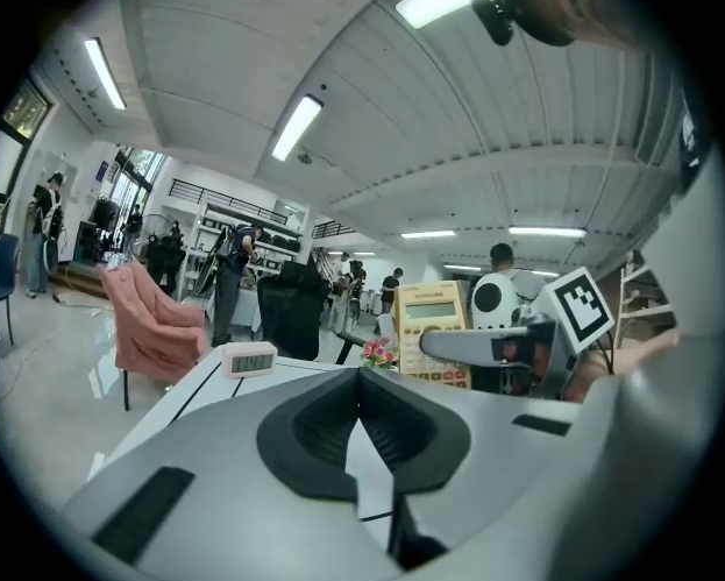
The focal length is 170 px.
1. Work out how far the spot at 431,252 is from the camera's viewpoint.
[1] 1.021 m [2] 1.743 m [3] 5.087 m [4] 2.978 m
[3] 5.087 m
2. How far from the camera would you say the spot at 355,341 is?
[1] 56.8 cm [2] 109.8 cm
[2] 109.8 cm
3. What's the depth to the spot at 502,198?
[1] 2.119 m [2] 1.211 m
[1] 2.119 m
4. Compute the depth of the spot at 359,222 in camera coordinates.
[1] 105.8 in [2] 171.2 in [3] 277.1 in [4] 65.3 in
[2] 171.2 in
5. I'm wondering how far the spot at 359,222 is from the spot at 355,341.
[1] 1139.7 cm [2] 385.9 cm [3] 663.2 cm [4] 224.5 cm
[2] 385.9 cm
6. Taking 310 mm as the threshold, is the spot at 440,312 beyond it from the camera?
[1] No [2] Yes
[1] No
